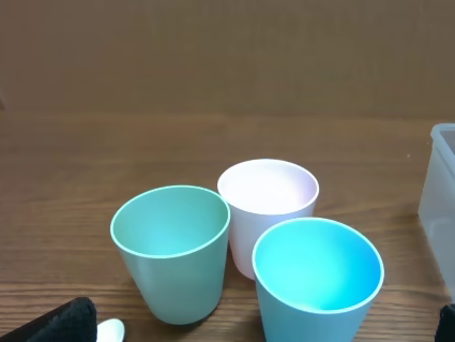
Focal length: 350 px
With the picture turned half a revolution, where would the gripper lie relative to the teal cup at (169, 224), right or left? left
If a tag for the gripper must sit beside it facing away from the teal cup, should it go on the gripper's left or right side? right
